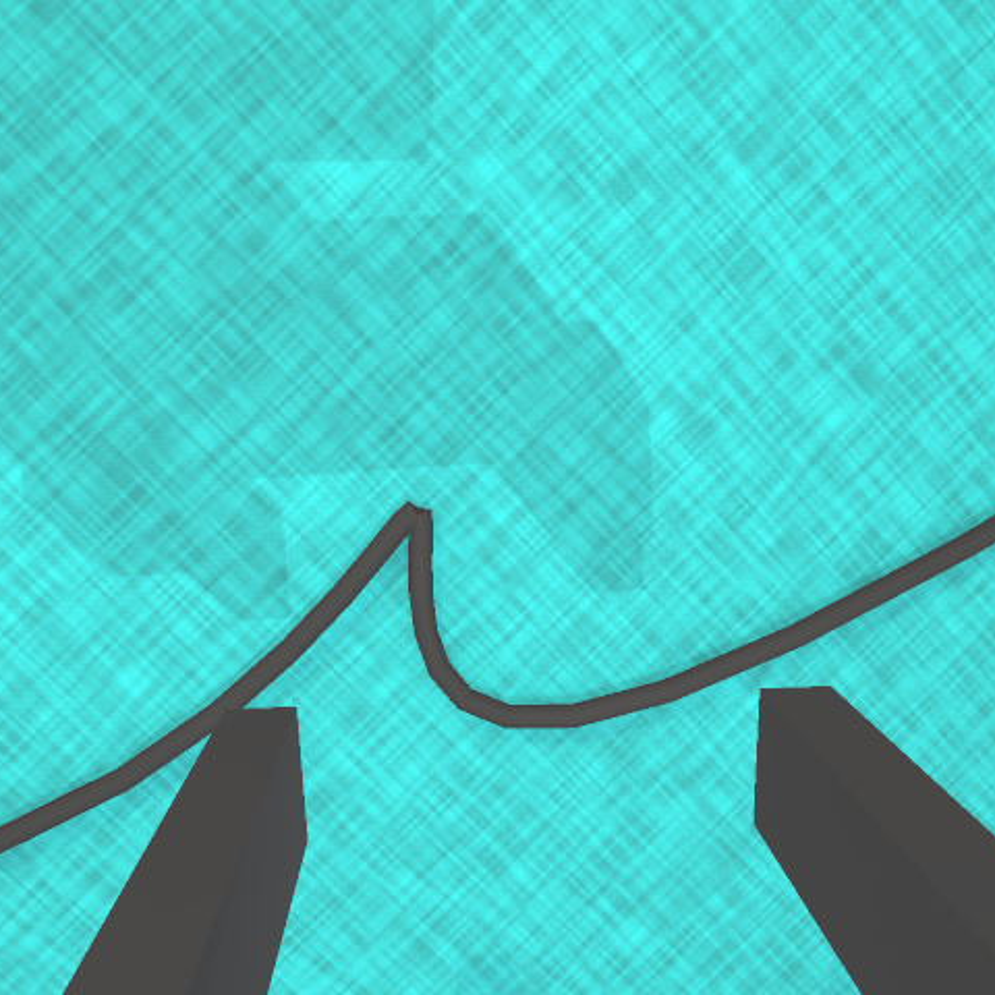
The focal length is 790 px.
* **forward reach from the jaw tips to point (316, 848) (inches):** 2.0
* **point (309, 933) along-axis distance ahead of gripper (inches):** 1.9
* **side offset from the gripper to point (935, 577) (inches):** right: 3.9
